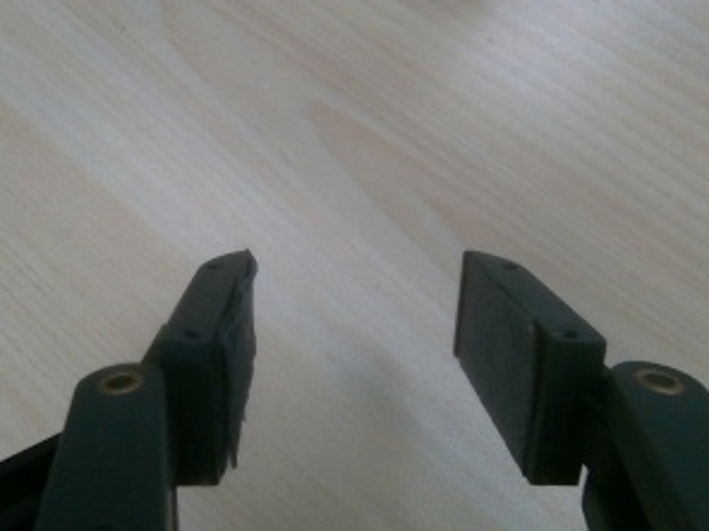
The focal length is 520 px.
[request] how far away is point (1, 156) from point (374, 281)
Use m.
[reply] 0.121 meters
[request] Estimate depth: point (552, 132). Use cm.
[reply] 17.8 centimeters
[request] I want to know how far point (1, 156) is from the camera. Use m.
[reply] 0.150 meters
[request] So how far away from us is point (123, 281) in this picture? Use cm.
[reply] 14.3 centimeters
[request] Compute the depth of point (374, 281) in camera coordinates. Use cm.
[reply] 15.3 centimeters
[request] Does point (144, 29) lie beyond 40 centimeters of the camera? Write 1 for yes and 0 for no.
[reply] 0
